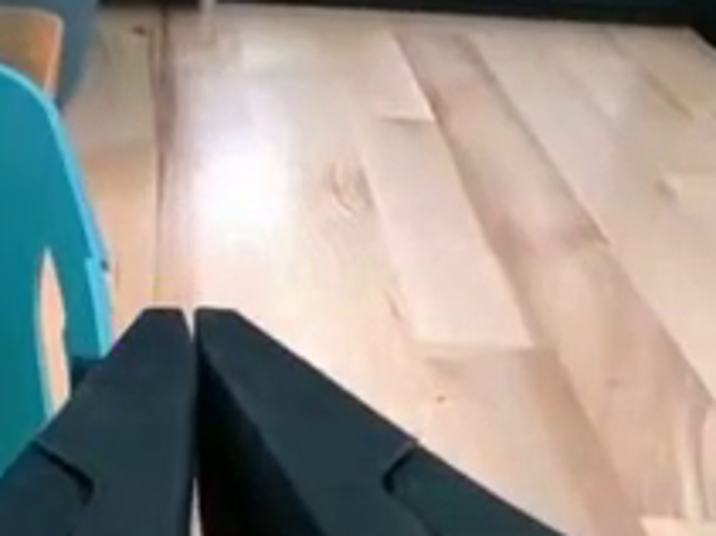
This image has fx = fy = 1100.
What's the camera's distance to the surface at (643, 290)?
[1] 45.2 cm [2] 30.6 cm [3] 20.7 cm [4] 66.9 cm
[1] 45.2 cm
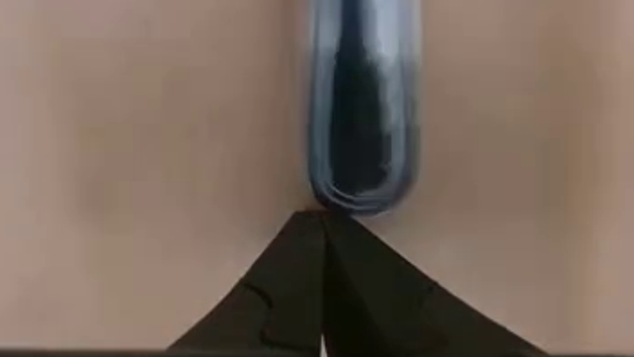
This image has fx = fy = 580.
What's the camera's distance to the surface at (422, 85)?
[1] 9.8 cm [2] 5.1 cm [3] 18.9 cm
[1] 9.8 cm
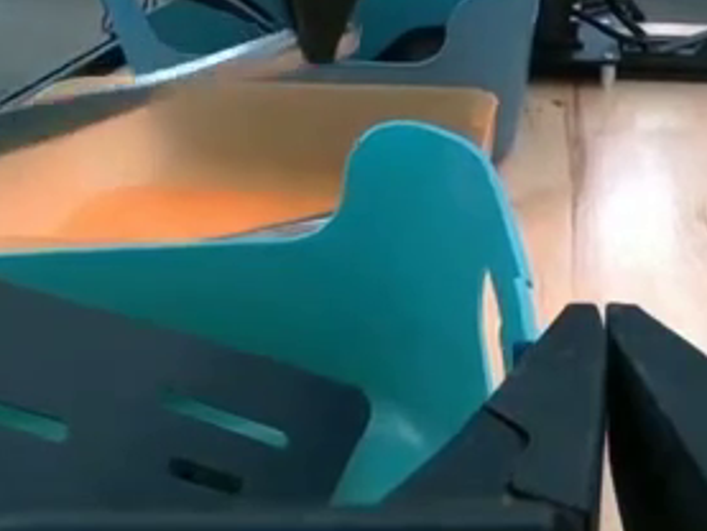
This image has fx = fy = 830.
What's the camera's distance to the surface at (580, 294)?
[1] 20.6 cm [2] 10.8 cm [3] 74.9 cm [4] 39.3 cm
[4] 39.3 cm
